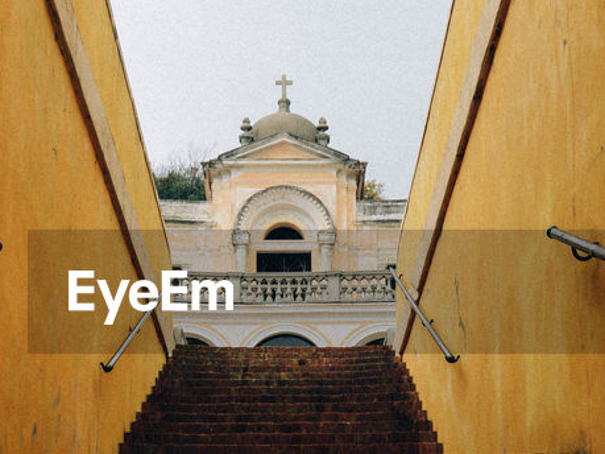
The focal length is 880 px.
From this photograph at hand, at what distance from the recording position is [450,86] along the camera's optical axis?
6.91m

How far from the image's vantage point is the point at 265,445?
6082 millimetres

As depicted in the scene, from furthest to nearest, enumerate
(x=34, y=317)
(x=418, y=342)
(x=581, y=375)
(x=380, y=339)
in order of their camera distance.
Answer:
(x=380, y=339), (x=418, y=342), (x=34, y=317), (x=581, y=375)

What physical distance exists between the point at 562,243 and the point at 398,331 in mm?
5578

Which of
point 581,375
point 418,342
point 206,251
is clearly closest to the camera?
point 581,375

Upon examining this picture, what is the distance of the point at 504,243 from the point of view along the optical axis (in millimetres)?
5194

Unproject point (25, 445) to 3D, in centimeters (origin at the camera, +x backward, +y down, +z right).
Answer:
(-465, 118, -150)

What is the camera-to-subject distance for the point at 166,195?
29.7 m

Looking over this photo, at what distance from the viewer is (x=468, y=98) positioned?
235 inches

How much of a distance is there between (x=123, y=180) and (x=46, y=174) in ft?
6.94

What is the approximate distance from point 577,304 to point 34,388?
2958mm

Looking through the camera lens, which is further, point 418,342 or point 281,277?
point 281,277

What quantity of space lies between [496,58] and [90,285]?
10.3ft

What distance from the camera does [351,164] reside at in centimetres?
2481

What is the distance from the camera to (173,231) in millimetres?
24362

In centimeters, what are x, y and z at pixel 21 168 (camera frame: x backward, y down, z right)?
(-476, -31, -152)

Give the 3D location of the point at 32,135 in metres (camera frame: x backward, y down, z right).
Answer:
(-4.97, -0.51, -1.52)

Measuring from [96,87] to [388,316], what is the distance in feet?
41.9

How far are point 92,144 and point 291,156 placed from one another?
18294 millimetres

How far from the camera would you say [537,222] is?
14.9 ft

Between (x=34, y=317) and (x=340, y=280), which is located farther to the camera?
(x=340, y=280)

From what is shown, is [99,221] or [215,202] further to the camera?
[215,202]

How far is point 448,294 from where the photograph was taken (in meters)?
6.83
